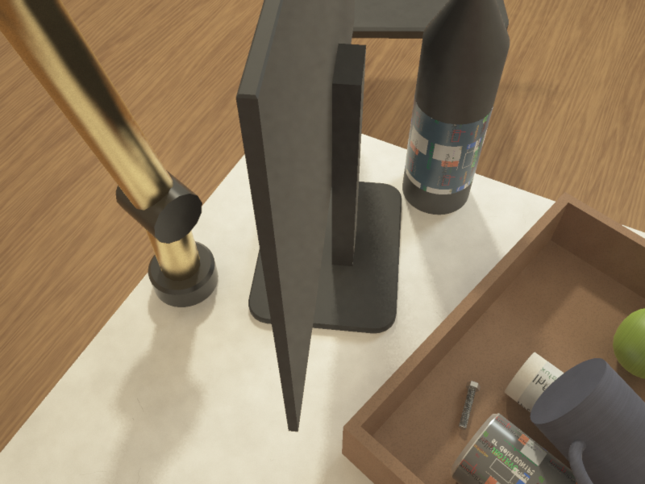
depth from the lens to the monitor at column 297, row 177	35.1 centimetres.
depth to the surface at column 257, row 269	73.8 centimetres.
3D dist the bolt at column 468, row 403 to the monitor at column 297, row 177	38.3 centimetres.
